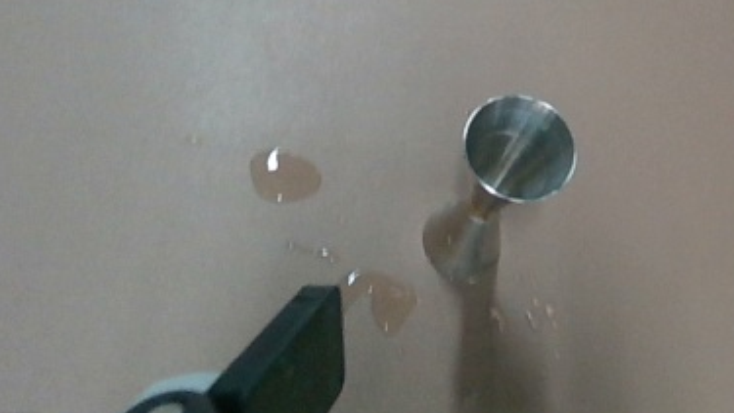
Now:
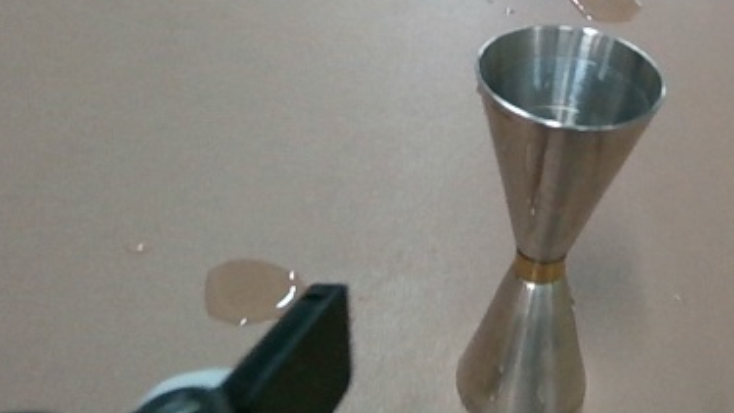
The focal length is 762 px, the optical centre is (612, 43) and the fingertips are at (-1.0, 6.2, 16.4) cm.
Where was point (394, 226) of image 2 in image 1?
[375, 121]
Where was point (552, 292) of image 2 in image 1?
[490, 220]
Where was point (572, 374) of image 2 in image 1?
[494, 246]
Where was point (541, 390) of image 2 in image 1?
[475, 255]
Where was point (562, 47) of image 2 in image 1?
[513, 124]
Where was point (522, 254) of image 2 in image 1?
[475, 207]
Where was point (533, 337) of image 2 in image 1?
[474, 237]
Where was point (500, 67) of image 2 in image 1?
[477, 133]
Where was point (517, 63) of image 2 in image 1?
[485, 137]
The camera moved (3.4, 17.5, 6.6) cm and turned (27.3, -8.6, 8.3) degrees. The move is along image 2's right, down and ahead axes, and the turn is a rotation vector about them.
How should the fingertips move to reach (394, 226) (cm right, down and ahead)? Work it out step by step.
Match in image 1: (375, 121)
Lens distortion: small
Without the rotation = (375, 121) rotated by (-27.3, 8.6, -8.3) degrees = (509, 562)
Disparity in y = 562 - 226 = 336 px
Pixels from centre = 562 - 43 = 519 px
Depth = (focal length * move down - pixels from centre * move ahead) / disparity = (762 * 17.5 - 519 * 6.6) / 336 = (13335 - 3425.4) / 336 = 9909.6 / 336 = 29.5 cm
Right of the camera = (x - centre x) * depth / focal length = (394 - 612) * 29.5 / 762 = -8.4 cm
Down from the camera = (y - centre y) * depth / focal length = (226 - 43) * 29.5 / 762 = 7.1 cm
Offset = (right, down, depth) - fingertips = (-8.4, 7.1, 29.5) - (-1.0, 6.2, 16.4) = (-7.4, 0.9, 13.1) cm
If I closed now, would that point be between the fingertips? no
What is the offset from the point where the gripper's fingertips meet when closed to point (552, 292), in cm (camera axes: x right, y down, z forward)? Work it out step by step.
Match in image 1: (490, 220)
Lens distortion: small
Without the rotation = (490, 220) rotated by (-27.3, 8.6, -8.3) degrees = (655, 698)
Disparity in y = 698 - 292 = 406 px
Pixels from centre = 698 - 43 = 655 px
Depth = (focal length * move down - pixels from centre * move ahead) / disparity = (762 * 17.5 - 655 * 6.6) / 406 = (13335 - 4323) / 406 = 9012 / 406 = 22.2 cm
Right of the camera = (x - centre x) * depth / focal length = (552 - 612) * 22.2 / 762 = -1.7 cm
Down from the camera = (y - centre y) * depth / focal length = (292 - 43) * 22.2 / 762 = 7.3 cm
Offset = (right, down, depth) - fingertips = (-1.7, 7.3, 22.2) - (-1.0, 6.2, 16.4) = (-0.7, 1.1, 5.8) cm
If I closed now, would that point be between the fingertips? no
